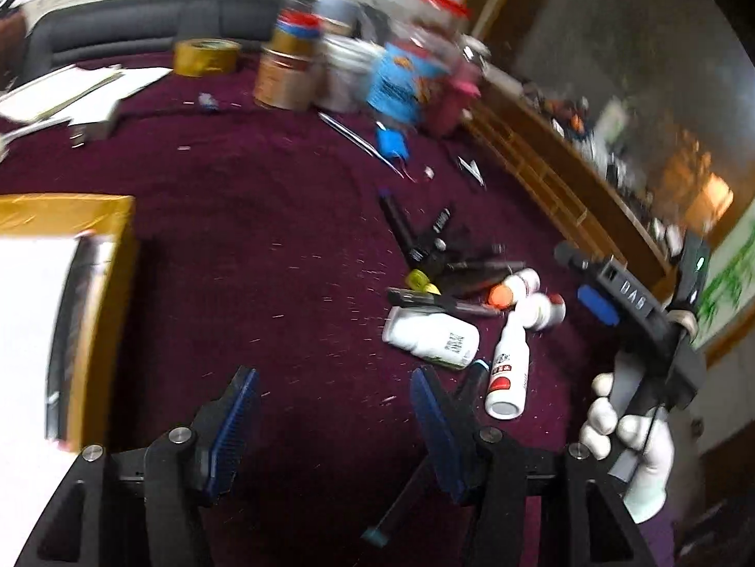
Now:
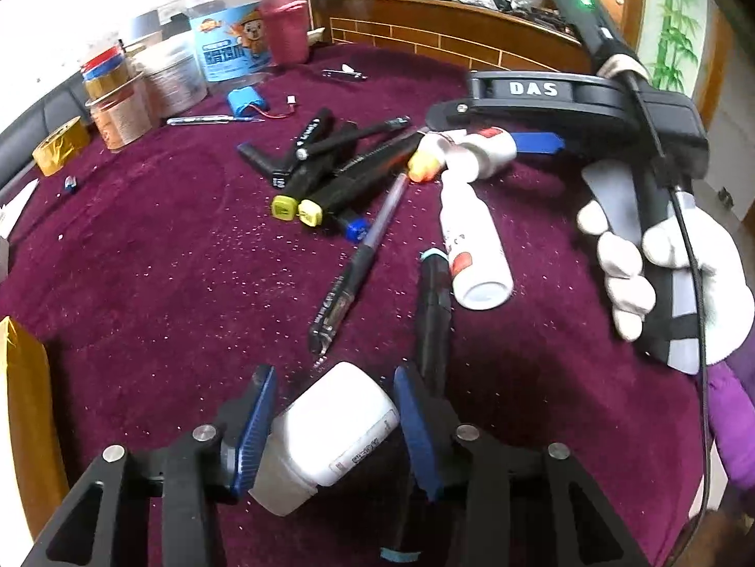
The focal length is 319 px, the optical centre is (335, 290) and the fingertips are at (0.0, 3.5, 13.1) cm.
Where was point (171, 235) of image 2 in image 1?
[302, 225]
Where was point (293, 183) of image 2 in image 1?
[428, 264]
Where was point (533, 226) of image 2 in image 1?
[551, 382]
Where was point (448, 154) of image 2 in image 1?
[520, 298]
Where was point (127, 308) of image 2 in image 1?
[245, 265]
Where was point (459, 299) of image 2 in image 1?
[486, 405]
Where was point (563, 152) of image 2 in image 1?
[611, 329]
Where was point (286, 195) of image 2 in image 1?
[423, 271]
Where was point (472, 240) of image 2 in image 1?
[513, 374]
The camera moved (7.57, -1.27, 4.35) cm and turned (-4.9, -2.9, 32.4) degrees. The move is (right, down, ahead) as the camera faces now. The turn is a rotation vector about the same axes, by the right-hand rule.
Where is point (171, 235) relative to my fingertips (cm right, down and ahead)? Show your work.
Match in image 1: (302, 225)
Lens distortion: too large to triangulate
Depth ~ 20.5 cm
Right of the camera ~ -11.7 cm
Down from the camera ~ -3.9 cm
Offset = (right, down, depth) - fingertips = (-11.7, -3.9, 20.5) - (0.0, 3.5, 13.1) = (-11.7, -7.4, 7.4) cm
Between the fingers? no
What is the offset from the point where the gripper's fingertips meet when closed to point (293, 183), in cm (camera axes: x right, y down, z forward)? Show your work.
Match in image 1: (428, 264)
Lens distortion: small
Without the rotation = (428, 264) rotated by (4.9, 2.9, -32.4) degrees = (410, 185)
Parallax in x = 410 - 293 = 117 px
Pixels from centre = 410 - 335 = 75 px
Depth = (focal length * move right - pixels from centre * move ahead) / parallax = (319 * 7.57 - 75 * 4.35) / 117 = (2414.83 - 326.25) / 117 = 2088.58 / 117 = 17.9 cm
Right of the camera ~ -2.4 cm
Down from the camera ~ -6.2 cm
Offset = (right, down, depth) - fingertips = (-2.4, -6.2, 17.9) - (0.0, 3.5, 13.1) = (-2.4, -9.7, 4.8) cm
Between the fingers? no
